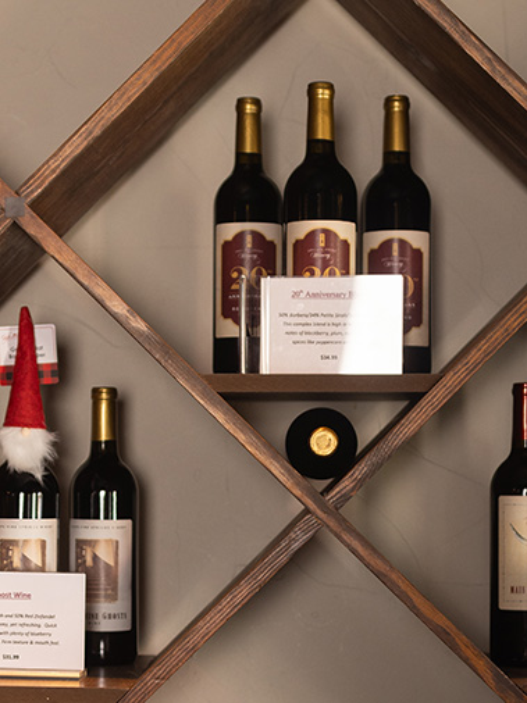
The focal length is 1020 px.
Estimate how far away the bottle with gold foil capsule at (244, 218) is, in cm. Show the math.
Edges: (244, 96), (238, 373)
Real span ≈ 34.4 cm
Span in the image = sqrt((244 - 238)^2 + (373 - 96)^2) = 277 px
Depth = focal length * real span / span in the image = 1020 * 34.4 / 277 = 126.7 cm
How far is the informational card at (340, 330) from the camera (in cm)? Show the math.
Edges: (260, 324), (403, 324)
Real span ≈ 16.4 cm
Span in the image = 403 - 260 = 143 px
Depth = focal length * real span / span in the image = 1020 * 16.4 / 143 = 117.0 cm
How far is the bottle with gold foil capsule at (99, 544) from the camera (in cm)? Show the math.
Edges: (104, 387), (103, 666)
Real span ≈ 34.6 cm
Span in the image = sqrt((104 - 103)^2 + (666 - 387)^2) = 279 px
Depth = focal length * real span / span in the image = 1020 * 34.6 / 279 = 126.5 cm
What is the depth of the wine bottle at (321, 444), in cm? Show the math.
Edges: (284, 444), (358, 444)
Real span ≈ 8.8 cm
Span in the image = 358 - 284 = 74 px
Depth = focal length * real span / span in the image = 1020 * 8.8 / 74 = 121.3 cm
